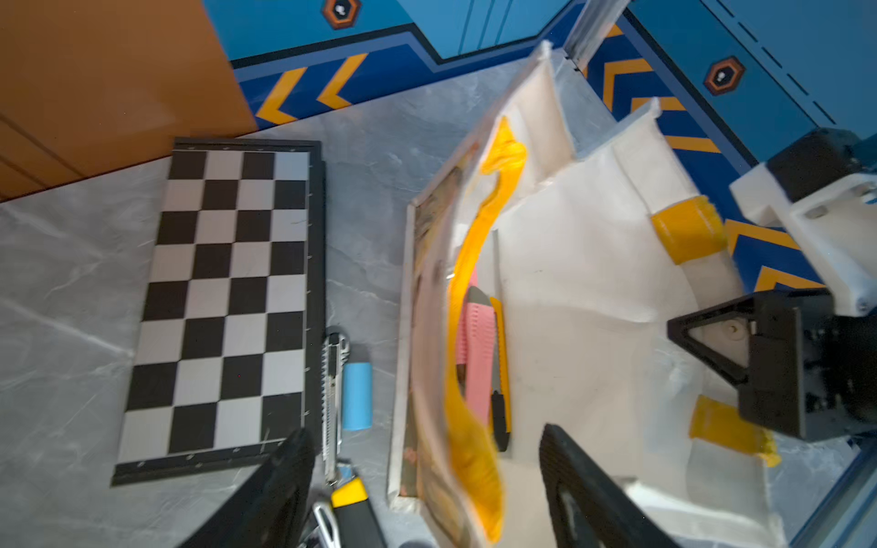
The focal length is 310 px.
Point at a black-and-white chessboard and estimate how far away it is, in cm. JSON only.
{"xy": [223, 391], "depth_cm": 27.1}
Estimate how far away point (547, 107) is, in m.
0.191
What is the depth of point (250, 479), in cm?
7.1
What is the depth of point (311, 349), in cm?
29.5
